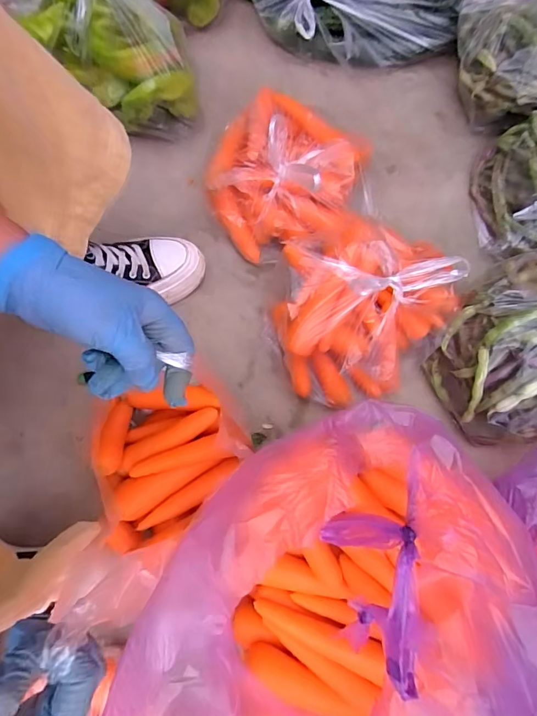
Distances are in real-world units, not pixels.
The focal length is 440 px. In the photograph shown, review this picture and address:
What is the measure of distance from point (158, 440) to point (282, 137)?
0.425 m

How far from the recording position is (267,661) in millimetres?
423

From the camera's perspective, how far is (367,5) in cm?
72.2

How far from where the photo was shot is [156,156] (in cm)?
72.1

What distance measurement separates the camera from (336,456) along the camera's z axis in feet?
0.972

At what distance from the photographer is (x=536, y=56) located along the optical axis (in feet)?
1.972

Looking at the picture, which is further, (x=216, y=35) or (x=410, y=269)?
(x=216, y=35)

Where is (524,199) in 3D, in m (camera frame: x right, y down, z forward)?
(0.373, -0.232, 0.640)

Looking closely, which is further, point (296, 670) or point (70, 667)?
point (296, 670)

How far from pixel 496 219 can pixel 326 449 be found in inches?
21.22

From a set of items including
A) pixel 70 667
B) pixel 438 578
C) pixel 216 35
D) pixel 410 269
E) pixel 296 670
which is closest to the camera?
pixel 70 667

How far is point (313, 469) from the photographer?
11.65 inches

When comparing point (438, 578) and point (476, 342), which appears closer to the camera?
point (438, 578)

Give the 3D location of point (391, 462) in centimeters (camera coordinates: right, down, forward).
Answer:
(9.2, 7.8, 32.8)

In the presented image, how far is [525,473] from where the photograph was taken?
42.6cm

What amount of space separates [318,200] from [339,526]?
1.482 ft

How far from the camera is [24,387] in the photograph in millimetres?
612

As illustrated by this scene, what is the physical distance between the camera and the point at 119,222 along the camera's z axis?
2.212ft

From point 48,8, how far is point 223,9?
33.2cm

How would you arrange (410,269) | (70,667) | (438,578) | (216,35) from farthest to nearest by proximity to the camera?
(216,35) > (410,269) > (438,578) > (70,667)

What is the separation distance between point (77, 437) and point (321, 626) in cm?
38.7

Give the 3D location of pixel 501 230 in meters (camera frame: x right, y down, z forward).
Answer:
(0.345, -0.188, 0.649)

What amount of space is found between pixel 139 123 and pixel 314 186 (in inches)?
12.81
